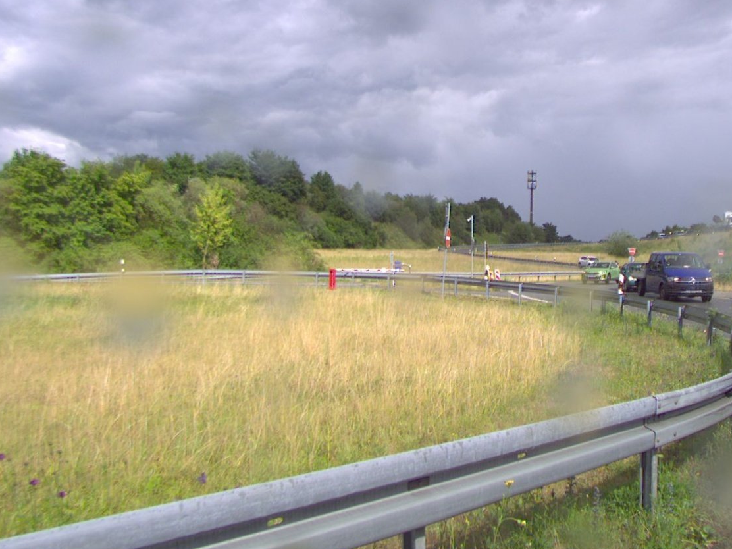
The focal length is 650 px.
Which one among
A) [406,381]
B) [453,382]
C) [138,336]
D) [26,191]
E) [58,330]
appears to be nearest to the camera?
[453,382]

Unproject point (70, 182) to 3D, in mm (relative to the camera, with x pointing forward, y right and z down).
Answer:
(51922, -21847, -6591)

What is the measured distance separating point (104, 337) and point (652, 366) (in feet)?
46.4

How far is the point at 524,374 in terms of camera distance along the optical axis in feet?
30.5

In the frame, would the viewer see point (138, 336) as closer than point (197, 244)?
Yes

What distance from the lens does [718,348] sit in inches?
438

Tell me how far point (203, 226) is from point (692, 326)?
40975mm

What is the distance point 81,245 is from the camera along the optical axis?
50.9 m

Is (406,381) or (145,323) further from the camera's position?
(145,323)

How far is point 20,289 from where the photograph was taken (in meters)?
28.5

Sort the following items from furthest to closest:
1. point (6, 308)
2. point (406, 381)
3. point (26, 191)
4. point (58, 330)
point (26, 191) → point (6, 308) → point (58, 330) → point (406, 381)

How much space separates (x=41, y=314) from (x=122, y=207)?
1200 inches

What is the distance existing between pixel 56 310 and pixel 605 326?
20.0 meters

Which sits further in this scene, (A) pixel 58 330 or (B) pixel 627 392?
(A) pixel 58 330

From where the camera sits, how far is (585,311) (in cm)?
1971

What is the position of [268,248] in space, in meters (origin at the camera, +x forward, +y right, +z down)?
(55.94, -7.98, -2.06)

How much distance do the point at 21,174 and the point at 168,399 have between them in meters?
49.0

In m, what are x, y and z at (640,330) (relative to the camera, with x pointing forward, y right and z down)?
(15.52, 6.82, 1.32)

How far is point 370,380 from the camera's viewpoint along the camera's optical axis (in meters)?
8.90

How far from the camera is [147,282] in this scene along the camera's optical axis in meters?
33.9

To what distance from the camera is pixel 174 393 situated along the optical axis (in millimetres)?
9344

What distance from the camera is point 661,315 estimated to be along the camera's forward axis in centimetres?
1540

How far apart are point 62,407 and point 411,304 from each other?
54.5ft
